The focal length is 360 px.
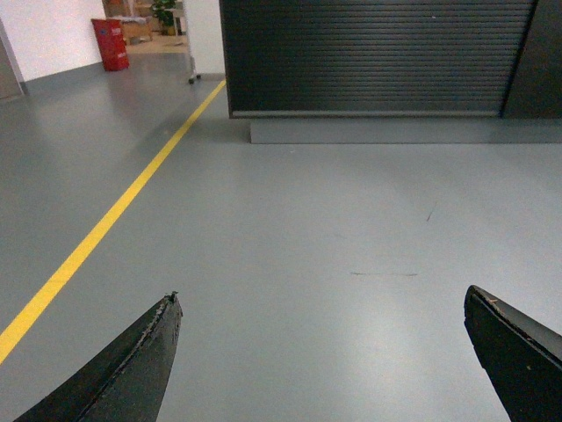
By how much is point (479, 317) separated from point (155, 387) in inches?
3.29

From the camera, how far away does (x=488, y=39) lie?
152.5 cm

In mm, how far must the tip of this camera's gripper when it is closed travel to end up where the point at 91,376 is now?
58

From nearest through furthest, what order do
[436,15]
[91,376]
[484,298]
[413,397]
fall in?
1. [91,376]
2. [484,298]
3. [413,397]
4. [436,15]

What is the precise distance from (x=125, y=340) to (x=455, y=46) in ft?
5.987

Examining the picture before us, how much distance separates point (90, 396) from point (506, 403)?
0.299 feet

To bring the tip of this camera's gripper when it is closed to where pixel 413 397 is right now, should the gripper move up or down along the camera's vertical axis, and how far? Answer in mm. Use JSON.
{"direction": "down", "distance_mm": 328}

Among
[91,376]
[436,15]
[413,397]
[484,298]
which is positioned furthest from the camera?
[436,15]

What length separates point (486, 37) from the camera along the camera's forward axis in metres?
1.520

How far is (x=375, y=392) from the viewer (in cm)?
69.7

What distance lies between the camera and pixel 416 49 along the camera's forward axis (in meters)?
1.543

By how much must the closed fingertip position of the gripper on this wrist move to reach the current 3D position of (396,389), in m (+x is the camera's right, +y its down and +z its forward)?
(0.204, 0.317, 0.603)

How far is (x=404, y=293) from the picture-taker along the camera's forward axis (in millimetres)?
951

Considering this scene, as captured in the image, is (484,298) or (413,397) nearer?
(484,298)

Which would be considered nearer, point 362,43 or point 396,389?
point 396,389

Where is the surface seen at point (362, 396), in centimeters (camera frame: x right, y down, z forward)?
(14.1, 34.8, 68.9)

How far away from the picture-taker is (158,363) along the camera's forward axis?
85 mm

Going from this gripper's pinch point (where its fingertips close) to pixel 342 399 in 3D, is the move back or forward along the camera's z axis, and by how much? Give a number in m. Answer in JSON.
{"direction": "forward", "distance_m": 0.591}

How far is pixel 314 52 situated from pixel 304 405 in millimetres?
1395

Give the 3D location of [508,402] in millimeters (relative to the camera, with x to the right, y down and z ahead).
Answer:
(51, 43, 83)

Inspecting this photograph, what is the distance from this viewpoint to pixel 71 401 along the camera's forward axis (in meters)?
0.064

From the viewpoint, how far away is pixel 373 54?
1.554 metres

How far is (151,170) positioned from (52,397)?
171.7 cm

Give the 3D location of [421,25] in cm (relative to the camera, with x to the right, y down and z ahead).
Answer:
(56.0, -82.3, 149.4)

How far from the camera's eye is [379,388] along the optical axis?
704 millimetres

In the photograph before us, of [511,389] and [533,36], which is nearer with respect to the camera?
[511,389]
